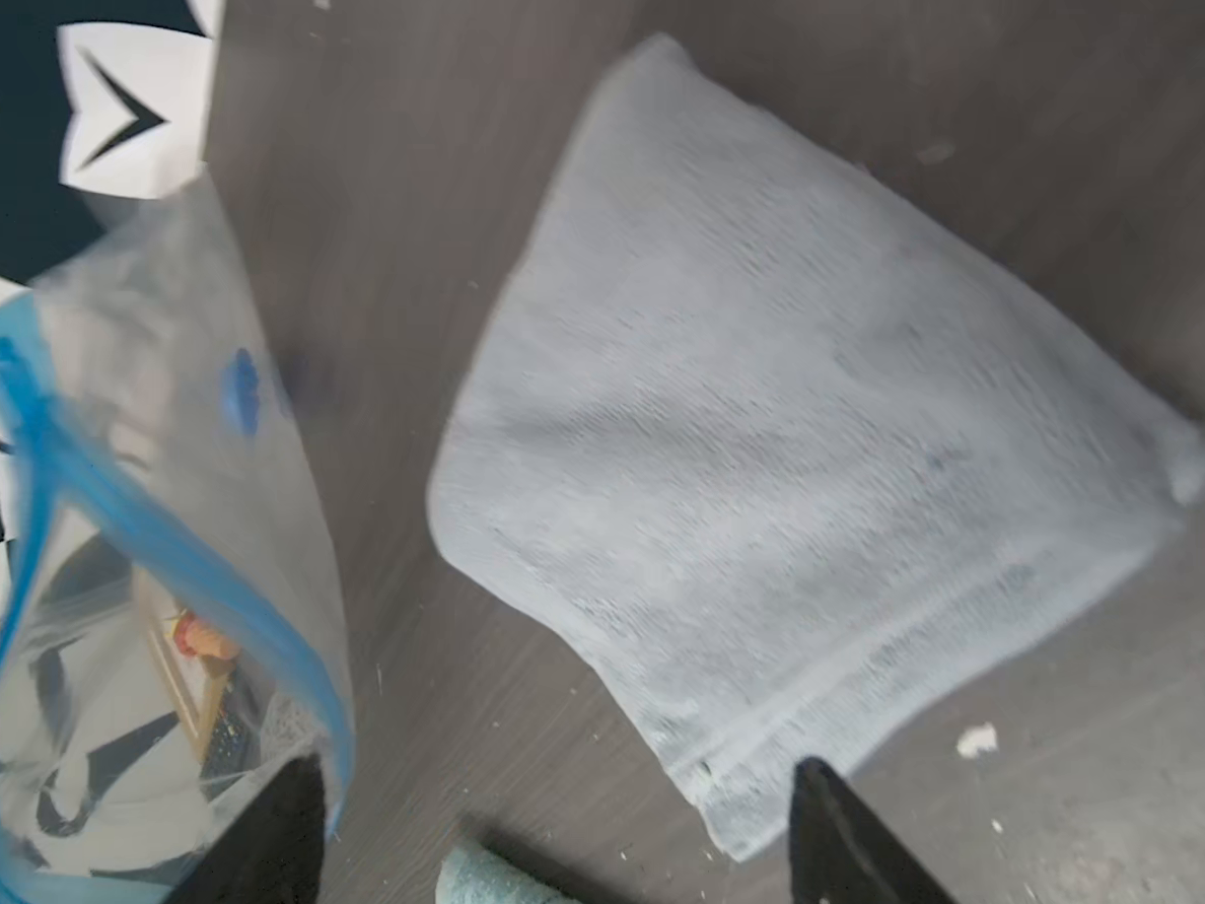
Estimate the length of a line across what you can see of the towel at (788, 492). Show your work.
True size ≈ 16.5 cm
Opposite edges: (519, 263), (991, 666)
Size in pixels = √((991 - 519)² + (666 - 263)²) = 621 px
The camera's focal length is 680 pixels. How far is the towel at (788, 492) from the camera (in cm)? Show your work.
Depth = focal length · true size / size in pixels = 680 · 16.5 / 621 = 18.1 cm
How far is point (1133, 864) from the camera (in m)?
0.165
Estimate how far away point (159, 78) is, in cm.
46.6
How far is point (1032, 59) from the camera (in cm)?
15.1
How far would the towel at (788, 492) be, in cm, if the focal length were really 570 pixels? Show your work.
Depth = focal length · true size / size in pixels = 570 · 16.5 / 621 = 15.1 cm
